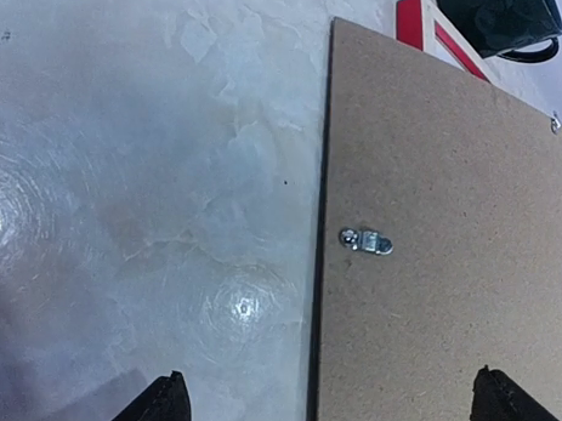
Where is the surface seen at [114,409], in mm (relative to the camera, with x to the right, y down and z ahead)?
(-49, 58, 110)

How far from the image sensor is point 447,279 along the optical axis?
7.79 inches

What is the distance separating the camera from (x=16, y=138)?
0.105 m

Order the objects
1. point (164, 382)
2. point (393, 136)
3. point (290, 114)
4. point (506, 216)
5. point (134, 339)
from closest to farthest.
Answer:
point (164, 382) → point (134, 339) → point (290, 114) → point (393, 136) → point (506, 216)

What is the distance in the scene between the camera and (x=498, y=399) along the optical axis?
0.077 metres

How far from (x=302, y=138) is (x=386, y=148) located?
0.152ft

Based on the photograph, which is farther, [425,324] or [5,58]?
[425,324]

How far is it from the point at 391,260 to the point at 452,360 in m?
0.061

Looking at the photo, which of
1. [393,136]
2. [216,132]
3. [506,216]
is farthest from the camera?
[506,216]

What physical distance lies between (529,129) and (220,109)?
0.229 m

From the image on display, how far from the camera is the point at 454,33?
26.3 centimetres

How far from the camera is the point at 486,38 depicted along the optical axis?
0.297m

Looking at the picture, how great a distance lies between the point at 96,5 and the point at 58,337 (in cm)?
10.5

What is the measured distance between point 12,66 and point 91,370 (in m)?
0.090

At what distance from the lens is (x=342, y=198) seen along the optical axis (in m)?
0.183

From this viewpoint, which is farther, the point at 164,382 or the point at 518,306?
the point at 518,306

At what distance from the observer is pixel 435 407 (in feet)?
0.584

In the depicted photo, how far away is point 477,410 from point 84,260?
11.2 centimetres

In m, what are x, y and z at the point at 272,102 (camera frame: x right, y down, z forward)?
(-0.004, -0.044, 0.171)

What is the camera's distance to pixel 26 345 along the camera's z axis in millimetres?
98

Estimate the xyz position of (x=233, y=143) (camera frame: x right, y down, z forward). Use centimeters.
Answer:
(-1.7, -2.4, 15.5)

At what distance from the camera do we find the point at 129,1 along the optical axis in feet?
0.438
